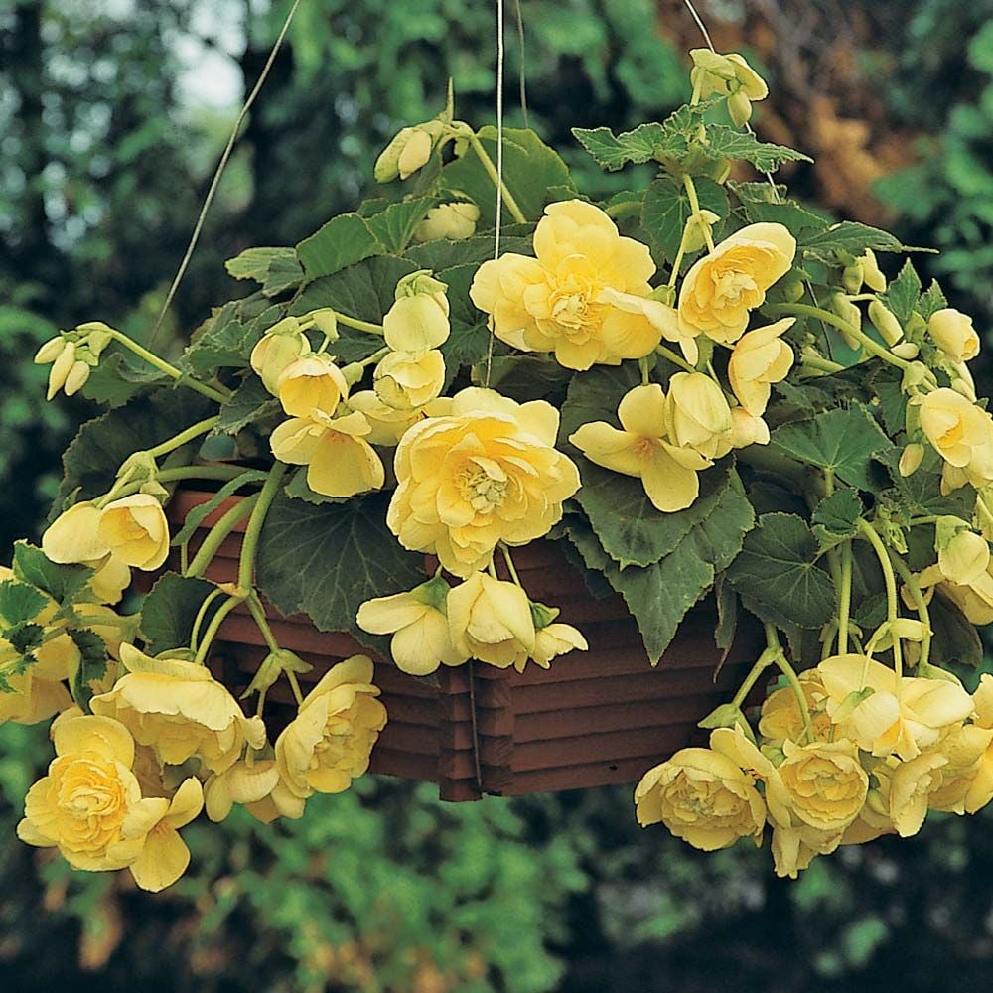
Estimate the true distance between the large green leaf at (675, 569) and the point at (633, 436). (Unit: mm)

about 68 mm

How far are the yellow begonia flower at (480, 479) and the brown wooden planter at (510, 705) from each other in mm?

about 152 mm

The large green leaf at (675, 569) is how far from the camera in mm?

about 1042 mm

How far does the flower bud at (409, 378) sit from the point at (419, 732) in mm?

about 202 mm

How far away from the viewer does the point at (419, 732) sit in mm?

about 1100 mm

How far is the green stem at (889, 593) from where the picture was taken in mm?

about 1072 mm

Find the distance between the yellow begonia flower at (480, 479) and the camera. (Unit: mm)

about 968 mm

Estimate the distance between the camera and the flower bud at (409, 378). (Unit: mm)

about 1001 mm

